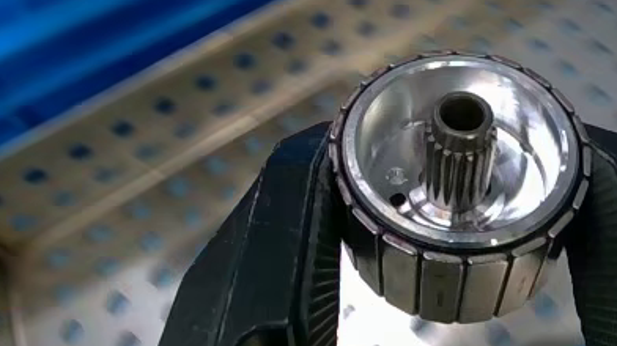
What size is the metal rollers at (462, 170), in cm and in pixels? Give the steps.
Physical size ≈ 3.8 cm
Endpoints: (441, 53), (489, 316)
Apparent size = √((489 - 441)² + (316 - 53)²) = 267 px
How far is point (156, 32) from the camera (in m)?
0.20
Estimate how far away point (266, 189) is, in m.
0.07
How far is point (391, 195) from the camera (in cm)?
8.4
